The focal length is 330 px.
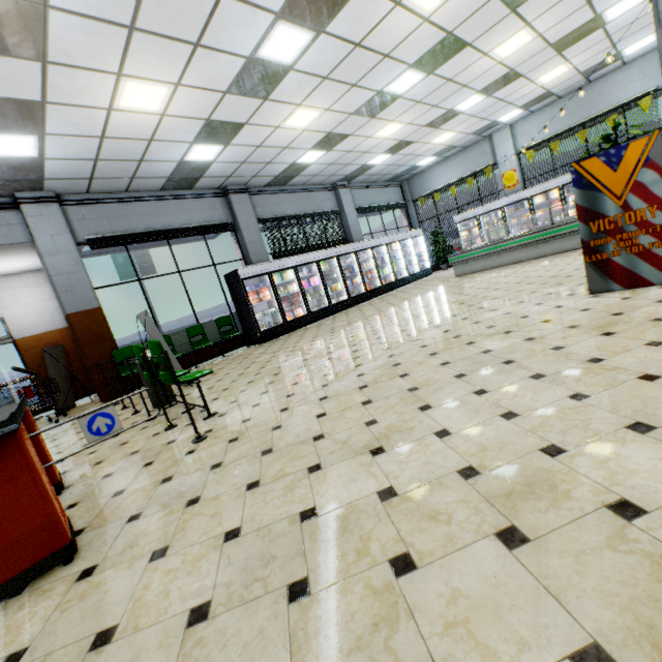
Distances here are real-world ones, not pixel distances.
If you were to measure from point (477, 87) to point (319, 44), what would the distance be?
18.9 ft

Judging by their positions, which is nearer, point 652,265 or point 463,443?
point 463,443

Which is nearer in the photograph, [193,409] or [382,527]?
[382,527]

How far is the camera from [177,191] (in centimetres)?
970

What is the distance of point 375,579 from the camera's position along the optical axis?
1.30 meters

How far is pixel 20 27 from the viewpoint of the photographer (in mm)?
3838

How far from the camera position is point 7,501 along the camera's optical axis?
1.87 meters

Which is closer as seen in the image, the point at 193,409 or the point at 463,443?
the point at 463,443

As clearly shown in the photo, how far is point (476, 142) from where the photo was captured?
14.4m

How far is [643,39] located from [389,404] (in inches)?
544

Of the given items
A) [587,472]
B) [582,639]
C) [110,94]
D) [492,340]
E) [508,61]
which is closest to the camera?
[582,639]

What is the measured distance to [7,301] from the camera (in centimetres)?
929

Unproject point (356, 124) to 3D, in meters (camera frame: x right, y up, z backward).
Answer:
(0.69, 5.65, -9.06)

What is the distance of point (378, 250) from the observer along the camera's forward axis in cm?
1391

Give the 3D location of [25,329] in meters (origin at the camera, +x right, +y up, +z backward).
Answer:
(-8.75, 0.04, -9.48)

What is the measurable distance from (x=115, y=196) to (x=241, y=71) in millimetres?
5139

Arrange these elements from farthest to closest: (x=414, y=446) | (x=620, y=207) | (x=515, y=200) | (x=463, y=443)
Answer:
(x=515, y=200)
(x=620, y=207)
(x=414, y=446)
(x=463, y=443)

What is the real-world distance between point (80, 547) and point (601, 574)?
9.23 feet

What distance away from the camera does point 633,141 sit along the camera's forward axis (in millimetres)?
3803

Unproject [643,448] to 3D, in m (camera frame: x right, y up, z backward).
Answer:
(1.45, -0.55, -1.54)

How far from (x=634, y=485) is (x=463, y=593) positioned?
859 mm

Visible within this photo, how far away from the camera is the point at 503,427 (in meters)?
2.03

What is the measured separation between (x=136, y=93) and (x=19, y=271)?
7148 millimetres
